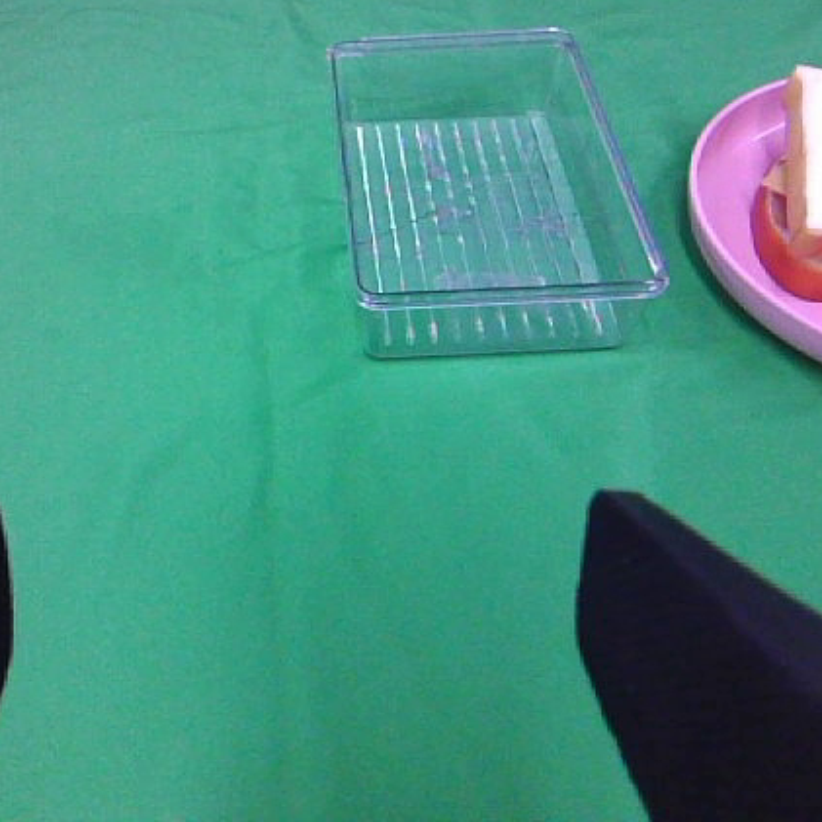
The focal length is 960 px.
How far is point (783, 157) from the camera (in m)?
0.487
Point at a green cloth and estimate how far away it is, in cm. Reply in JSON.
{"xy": [28, 266], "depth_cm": 49.1}
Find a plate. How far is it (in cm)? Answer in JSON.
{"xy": [739, 147], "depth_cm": 51.5}
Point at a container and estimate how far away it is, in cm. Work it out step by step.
Position in the image: (500, 231)
Opposite edges: (348, 207), (630, 177)
Apparent span = sqrt((630 - 348)^2 + (207 - 177)^2) = 284 px
Physical span ≈ 14.1 cm
Depth = focal length * physical span / apparent span = 960 * 14.1 / 284 = 47.7 cm
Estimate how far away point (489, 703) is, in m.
0.346
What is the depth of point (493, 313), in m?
0.421
